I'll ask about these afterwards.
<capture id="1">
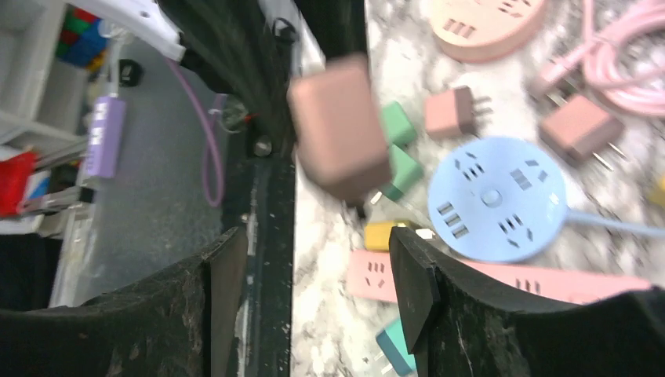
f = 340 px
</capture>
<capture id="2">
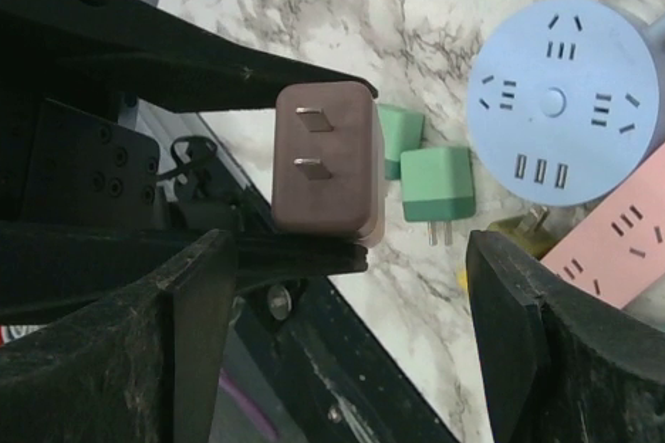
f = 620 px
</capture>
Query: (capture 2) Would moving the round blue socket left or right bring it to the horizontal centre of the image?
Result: left
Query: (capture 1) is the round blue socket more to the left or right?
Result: right
